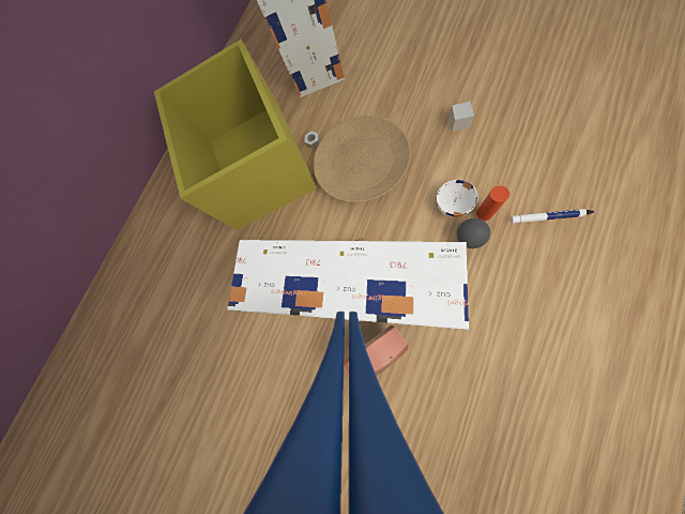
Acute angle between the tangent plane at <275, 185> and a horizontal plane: 90°
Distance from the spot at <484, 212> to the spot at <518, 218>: 5.0 cm
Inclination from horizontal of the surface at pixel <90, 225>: 90°
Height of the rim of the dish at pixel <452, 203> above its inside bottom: 2.1 cm
